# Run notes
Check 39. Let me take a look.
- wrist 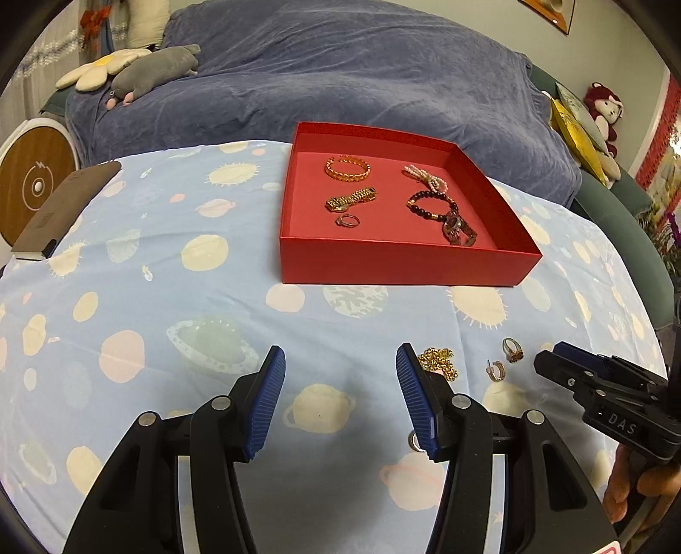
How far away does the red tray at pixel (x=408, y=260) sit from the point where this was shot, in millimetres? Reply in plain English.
From the look of it, the red tray at pixel (x=408, y=260) is 192 millimeters from the camera.
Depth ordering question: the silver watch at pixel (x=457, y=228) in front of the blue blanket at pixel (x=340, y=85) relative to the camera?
Yes
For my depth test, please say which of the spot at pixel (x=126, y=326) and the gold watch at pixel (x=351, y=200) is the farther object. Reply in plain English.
Between the spot at pixel (x=126, y=326) and the gold watch at pixel (x=351, y=200), the object deeper in the scene is the gold watch at pixel (x=351, y=200).
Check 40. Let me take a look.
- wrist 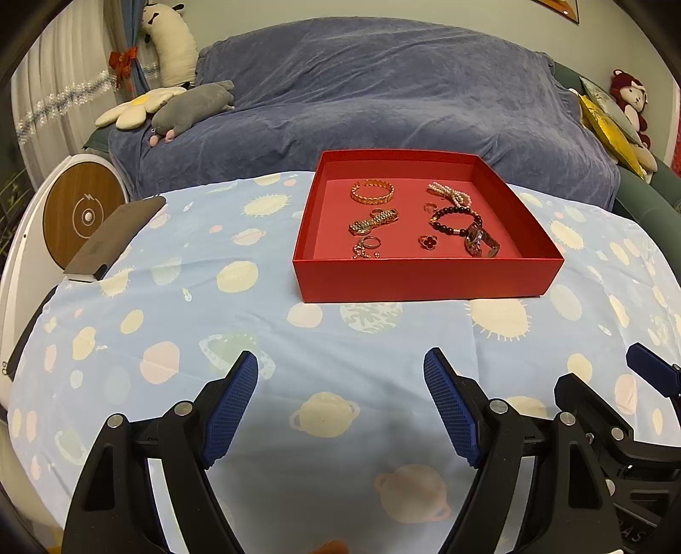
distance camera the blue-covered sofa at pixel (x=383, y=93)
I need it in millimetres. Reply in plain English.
The camera is separated from the blue-covered sofa at pixel (x=383, y=93) by 870 millimeters.
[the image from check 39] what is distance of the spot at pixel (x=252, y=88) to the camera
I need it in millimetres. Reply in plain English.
The distance between the camera and the spot at pixel (x=252, y=88) comes out to 626 millimeters.
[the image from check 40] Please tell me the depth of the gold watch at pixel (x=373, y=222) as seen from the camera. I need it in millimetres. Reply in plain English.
From the lens, the gold watch at pixel (x=373, y=222) is about 292 millimeters away.
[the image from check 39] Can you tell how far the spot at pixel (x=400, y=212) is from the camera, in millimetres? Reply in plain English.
Along the camera's viewing axis, the spot at pixel (x=400, y=212) is 282 millimeters out.
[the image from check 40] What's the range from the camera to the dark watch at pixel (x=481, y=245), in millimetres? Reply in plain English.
The camera is separated from the dark watch at pixel (x=481, y=245) by 263 millimeters.
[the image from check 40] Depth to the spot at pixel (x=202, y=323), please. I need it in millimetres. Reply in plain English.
The photo places the spot at pixel (x=202, y=323) at a depth of 215 millimeters.
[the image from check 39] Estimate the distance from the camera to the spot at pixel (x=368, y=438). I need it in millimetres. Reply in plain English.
The camera sees the spot at pixel (x=368, y=438) at a depth of 142 millimeters.
